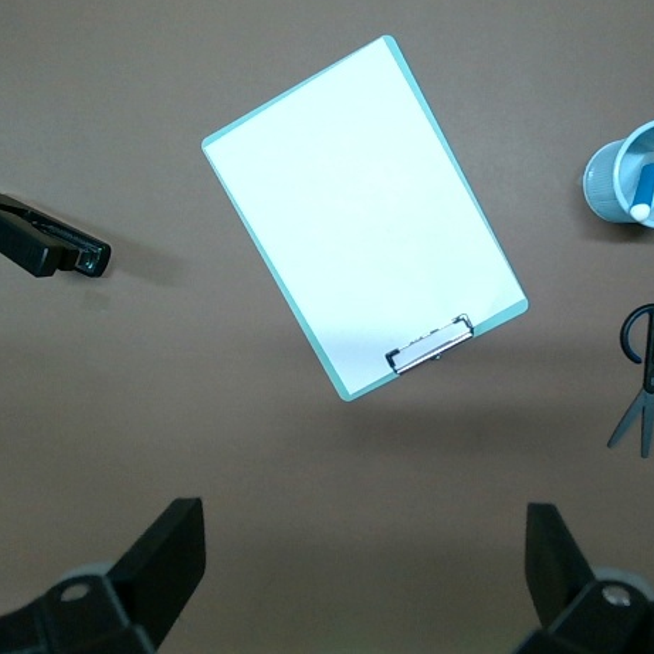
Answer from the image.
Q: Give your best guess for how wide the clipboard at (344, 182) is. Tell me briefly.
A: roughly 8.7 inches
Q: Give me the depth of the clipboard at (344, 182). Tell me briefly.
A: Close to 22.0 inches.
